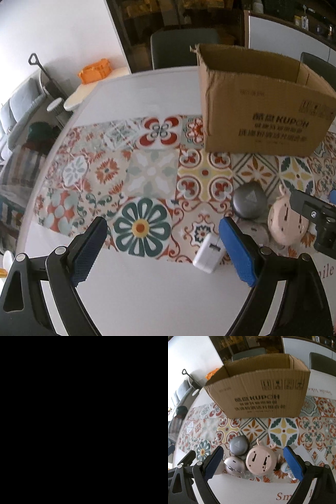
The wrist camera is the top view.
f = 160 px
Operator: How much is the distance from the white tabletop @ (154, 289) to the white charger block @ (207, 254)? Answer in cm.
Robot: 9.5 centimeters.
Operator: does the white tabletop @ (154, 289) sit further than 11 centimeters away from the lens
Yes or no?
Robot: Yes.
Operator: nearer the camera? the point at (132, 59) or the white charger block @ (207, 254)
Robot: The white charger block @ (207, 254).
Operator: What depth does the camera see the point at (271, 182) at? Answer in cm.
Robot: 22.2 centimeters.
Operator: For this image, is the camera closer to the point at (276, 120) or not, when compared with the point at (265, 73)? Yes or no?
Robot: Yes.
